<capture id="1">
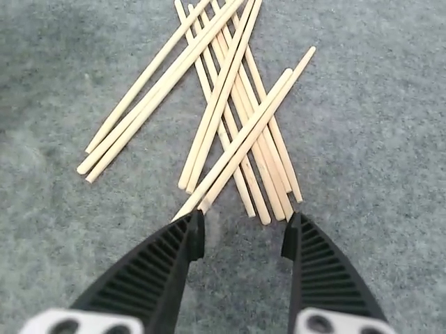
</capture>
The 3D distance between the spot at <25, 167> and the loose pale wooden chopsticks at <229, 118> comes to 13.0 centimeters.
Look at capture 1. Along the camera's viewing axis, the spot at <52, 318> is 7.1 centimeters out.
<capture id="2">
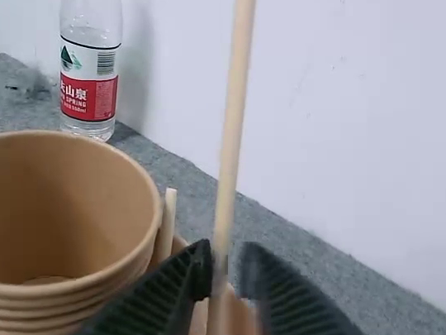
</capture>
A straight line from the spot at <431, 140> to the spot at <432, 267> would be 13.2 centimeters long.
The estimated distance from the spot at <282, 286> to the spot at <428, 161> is 29.1 centimeters.
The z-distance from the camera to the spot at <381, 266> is 39.5 centimeters.
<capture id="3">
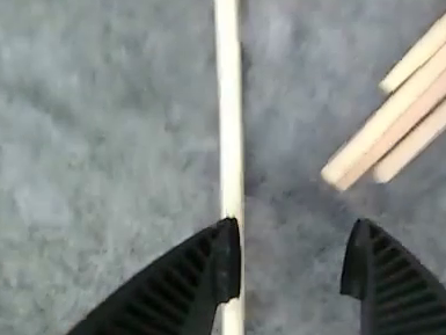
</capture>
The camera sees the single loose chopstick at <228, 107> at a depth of 14.7 centimeters.
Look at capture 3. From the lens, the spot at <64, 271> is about 15.1 centimeters away.
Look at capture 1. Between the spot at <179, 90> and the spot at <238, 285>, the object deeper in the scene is the spot at <179, 90>.
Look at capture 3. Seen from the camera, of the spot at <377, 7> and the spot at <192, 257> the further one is the spot at <377, 7>.
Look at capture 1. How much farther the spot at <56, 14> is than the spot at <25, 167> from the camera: 5.8 centimeters.
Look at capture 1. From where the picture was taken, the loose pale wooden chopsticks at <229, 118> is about 21.6 centimeters away.
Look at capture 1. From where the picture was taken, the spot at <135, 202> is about 18.6 centimeters away.
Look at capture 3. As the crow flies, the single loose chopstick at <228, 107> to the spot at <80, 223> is 5.2 centimeters.
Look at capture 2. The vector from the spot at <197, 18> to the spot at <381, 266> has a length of 32.6 centimeters.
